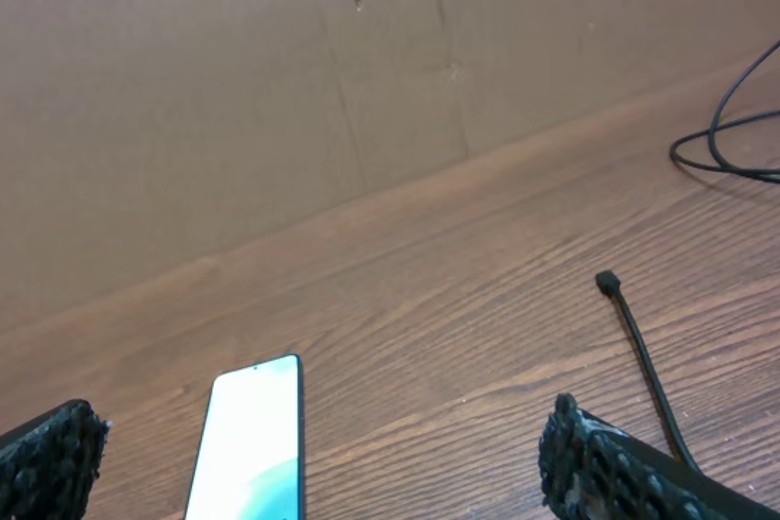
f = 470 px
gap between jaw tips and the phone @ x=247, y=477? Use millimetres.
About 230 mm.
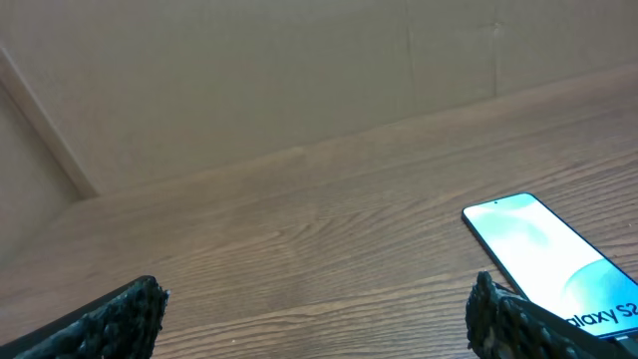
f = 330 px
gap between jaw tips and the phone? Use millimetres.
About 259 mm.
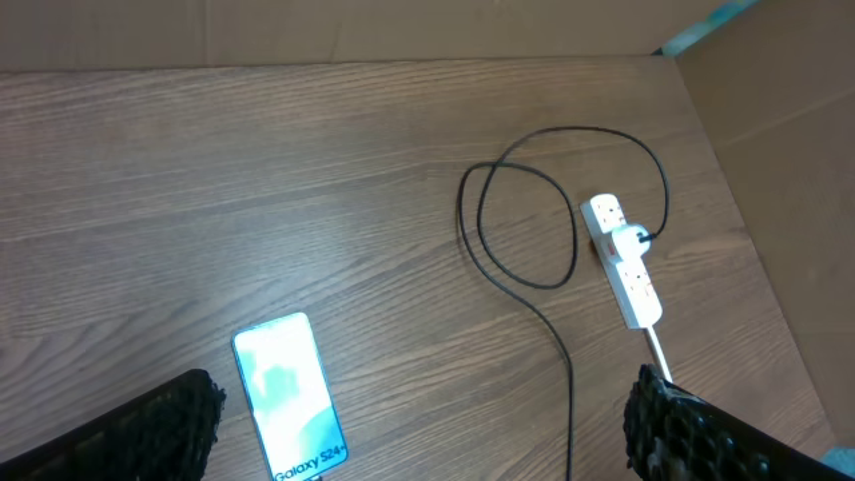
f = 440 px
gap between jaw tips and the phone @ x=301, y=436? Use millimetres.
About 393 mm.
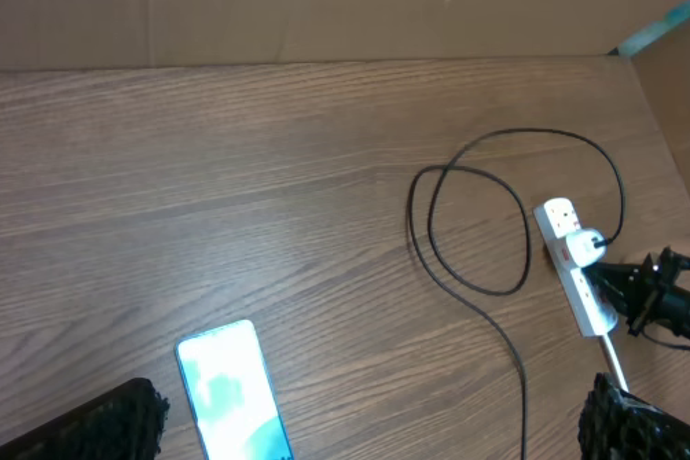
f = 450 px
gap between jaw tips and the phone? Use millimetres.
About 392 mm.
